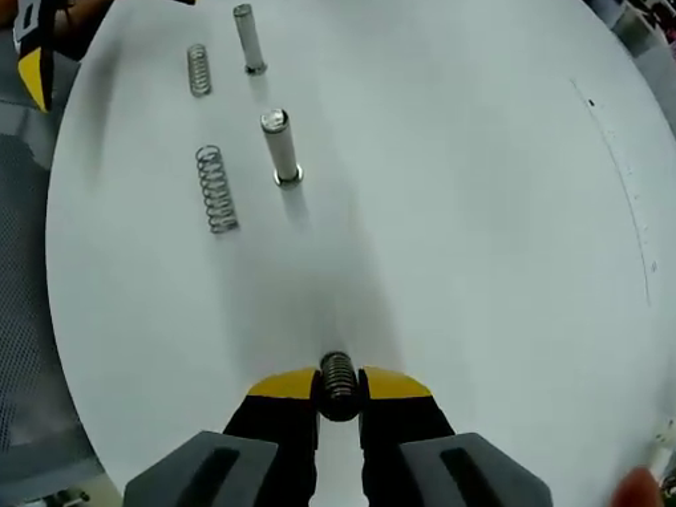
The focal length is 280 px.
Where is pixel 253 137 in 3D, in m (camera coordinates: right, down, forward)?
(-0.051, -0.071, 0.156)

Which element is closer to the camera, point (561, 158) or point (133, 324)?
point (133, 324)

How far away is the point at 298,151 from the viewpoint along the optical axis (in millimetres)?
156

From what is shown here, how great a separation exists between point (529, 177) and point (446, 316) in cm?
12.2

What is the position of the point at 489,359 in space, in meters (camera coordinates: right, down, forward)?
(0.091, 0.063, 0.143)

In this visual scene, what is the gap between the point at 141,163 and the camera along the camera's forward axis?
0.149 m

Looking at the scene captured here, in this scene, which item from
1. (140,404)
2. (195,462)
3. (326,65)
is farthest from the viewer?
(326,65)

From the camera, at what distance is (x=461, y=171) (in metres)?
0.162

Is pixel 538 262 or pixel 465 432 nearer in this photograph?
pixel 465 432

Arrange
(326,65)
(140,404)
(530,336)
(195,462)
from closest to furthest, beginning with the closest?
(195,462), (140,404), (530,336), (326,65)

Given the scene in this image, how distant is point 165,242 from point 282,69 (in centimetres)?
14.1

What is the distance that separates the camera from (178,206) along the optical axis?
14.6 centimetres

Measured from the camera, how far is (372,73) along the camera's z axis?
17.1 cm

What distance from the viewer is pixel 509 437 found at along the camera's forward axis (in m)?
0.135

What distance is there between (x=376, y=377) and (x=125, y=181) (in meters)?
0.191

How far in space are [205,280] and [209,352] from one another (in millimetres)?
39

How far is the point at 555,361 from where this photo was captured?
146 millimetres

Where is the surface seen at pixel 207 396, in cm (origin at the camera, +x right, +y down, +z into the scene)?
(-7.1, 8.0, 13.0)

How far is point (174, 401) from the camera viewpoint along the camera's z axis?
12.7 centimetres

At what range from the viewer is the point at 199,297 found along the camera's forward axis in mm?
139

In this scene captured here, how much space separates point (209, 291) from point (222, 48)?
190 millimetres

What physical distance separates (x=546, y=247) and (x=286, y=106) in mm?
201

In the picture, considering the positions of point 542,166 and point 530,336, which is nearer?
point 530,336
